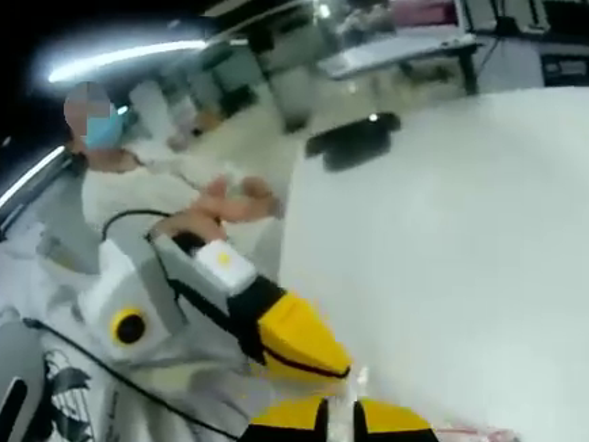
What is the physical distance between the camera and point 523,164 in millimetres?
248

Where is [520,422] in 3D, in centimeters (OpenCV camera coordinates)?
(11.6, 10.1, 8.6)

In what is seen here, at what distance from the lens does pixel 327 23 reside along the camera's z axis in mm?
3597

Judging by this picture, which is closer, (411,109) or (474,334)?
(474,334)

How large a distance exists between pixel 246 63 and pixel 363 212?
4847 millimetres

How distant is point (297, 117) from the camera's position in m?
3.654

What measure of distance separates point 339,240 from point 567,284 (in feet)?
0.666

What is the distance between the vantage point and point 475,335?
0.141 meters

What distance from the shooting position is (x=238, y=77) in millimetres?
4386

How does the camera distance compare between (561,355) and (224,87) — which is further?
(224,87)

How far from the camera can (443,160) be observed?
0.313 metres

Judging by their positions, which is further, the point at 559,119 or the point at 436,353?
the point at 559,119

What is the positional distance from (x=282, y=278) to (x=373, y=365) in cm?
12.5

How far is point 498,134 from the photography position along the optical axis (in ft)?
1.038

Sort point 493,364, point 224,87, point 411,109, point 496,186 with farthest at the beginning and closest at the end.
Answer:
point 224,87, point 411,109, point 496,186, point 493,364

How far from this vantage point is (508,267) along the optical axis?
0.543 ft

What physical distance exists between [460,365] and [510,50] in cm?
227.2

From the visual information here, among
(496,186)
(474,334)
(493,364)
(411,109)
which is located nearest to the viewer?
(493,364)

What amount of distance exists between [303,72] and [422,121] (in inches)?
136.12

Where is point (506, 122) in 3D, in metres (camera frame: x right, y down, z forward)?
(0.314, -0.169, 0.338)

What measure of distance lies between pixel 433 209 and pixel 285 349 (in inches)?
7.90

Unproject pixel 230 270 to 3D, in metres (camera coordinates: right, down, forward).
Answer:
(-0.031, 0.023, 0.135)

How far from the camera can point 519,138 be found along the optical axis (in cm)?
29.2
